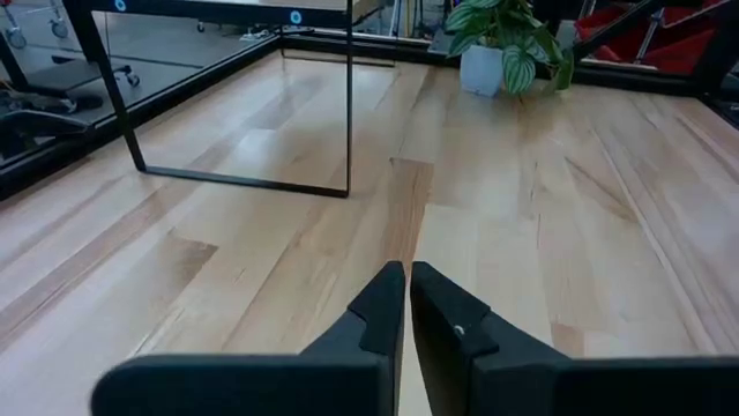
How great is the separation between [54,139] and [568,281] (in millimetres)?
473

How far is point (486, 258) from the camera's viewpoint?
10.87 inches

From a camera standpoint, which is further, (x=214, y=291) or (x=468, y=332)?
(x=214, y=291)

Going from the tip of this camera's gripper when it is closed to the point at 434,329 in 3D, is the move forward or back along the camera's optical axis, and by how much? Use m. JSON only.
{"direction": "back", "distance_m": 0.033}

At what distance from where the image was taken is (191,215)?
30.4 cm

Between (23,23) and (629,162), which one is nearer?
(629,162)

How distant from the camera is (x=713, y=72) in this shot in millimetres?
649

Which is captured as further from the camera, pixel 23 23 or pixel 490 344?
pixel 23 23

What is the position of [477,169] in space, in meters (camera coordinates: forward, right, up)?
(0.377, 0.105, 0.043)

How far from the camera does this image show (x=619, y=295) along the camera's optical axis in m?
0.253

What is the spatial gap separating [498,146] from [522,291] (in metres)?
0.212

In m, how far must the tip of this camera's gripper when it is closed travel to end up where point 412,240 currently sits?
0.179

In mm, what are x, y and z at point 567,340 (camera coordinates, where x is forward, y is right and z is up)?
(223, 117, -77)

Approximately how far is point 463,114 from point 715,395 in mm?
483

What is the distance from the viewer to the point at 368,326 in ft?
0.219

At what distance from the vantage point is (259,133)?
42.5 cm

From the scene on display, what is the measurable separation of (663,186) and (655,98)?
0.311m

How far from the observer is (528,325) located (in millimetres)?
231

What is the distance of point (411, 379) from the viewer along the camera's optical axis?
201mm

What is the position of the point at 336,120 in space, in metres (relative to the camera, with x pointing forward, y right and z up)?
(0.457, -0.044, 0.111)

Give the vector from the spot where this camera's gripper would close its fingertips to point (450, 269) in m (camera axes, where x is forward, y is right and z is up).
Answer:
(0.156, 0.045, -0.022)

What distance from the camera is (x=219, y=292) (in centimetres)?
24.3

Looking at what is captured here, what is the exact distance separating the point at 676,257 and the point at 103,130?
0.540 metres

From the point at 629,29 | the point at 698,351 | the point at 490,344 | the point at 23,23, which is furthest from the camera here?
the point at 23,23

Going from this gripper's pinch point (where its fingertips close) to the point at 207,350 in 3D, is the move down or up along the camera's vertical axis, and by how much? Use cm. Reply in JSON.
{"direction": "down", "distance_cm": 6.0}

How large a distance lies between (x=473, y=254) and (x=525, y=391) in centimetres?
24.3

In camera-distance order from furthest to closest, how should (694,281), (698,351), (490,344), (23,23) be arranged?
(23,23) > (694,281) > (698,351) > (490,344)
